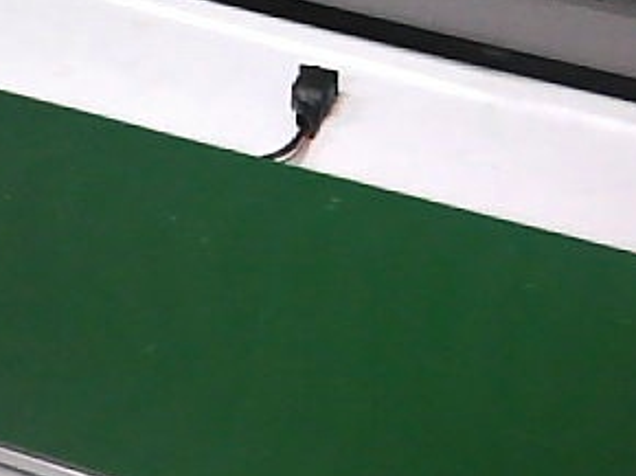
Find the distance between the spot at (542, 20) and the camera.
[A] 1.638 metres
[B] 0.542 metres
[C] 0.942 metres
[B] 0.542 metres
How far is the spot at (183, 121) from where the picture was taken?
[A] 0.256 metres
[B] 1.134 metres
[C] 0.539 metres
[C] 0.539 metres
Length of the straight line joining the spot at (183, 121) and the spot at (126, 174)?
[A] 0.078 metres
[B] 0.131 metres
[C] 0.219 metres
[B] 0.131 metres
Find the distance between the spot at (446, 409) and the camera.
[A] 0.342 metres
[B] 0.585 metres
[C] 0.200 metres
[A] 0.342 metres
What's the depth of the spot at (632, 167) in this frame?
[A] 0.517 metres
[B] 0.305 metres
[A] 0.517 metres
What's the range from the camera to the spot at (126, 174)?
[A] 0.413 metres
[B] 0.645 metres
[C] 0.169 metres
[D] 0.264 metres
[A] 0.413 metres
Say the depth of the spot at (213, 391).
[A] 0.142 metres
[B] 0.222 metres
[C] 0.347 metres
[C] 0.347 metres
